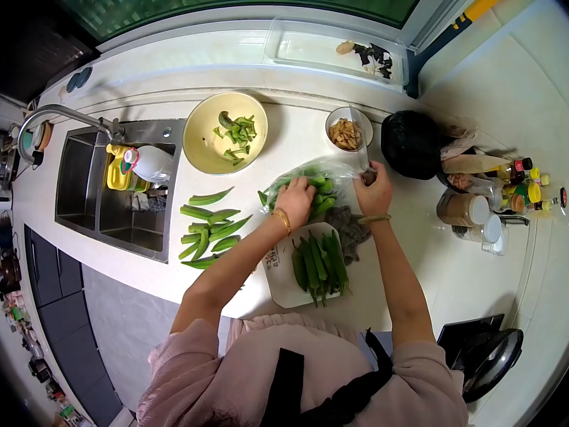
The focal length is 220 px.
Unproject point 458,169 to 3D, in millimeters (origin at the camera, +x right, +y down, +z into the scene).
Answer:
(437, -115, 416)

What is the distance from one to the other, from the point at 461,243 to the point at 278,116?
667 millimetres

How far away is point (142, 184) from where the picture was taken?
0.69 metres

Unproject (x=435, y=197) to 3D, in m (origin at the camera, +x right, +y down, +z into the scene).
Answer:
(0.439, -0.048, 0.527)

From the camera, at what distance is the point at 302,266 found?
19.84 inches

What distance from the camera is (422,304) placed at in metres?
0.29

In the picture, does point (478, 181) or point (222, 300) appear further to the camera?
point (478, 181)

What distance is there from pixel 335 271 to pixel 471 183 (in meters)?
0.47

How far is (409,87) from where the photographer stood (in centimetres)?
34.3

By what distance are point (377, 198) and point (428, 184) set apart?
292 mm

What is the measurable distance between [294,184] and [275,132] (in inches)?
6.83

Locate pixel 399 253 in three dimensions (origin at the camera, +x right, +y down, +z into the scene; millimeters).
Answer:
(200, 70, 342)

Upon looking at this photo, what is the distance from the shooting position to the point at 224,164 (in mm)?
512

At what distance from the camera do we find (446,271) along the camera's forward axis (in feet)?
1.74

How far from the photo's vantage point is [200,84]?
493 mm

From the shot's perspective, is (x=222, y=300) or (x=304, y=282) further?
(x=304, y=282)

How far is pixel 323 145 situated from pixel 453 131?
0.35 meters

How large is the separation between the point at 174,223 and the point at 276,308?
0.35 meters

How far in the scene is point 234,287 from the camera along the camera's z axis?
34.6cm

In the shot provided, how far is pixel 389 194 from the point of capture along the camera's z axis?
369mm
